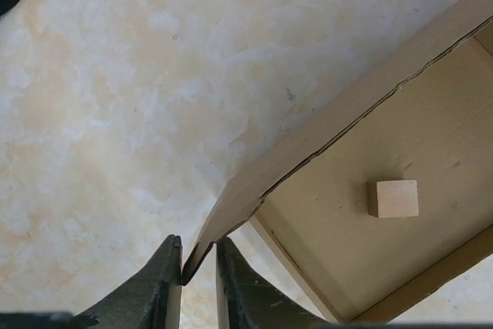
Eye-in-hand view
With pixel x increasing to the right, is the image centre's x minus the small wooden cube at (393, 195)'s x-coordinate positive or negative? negative
To move the small wooden cube at (393, 195) toward the middle of the image, do I slide it right or left? left
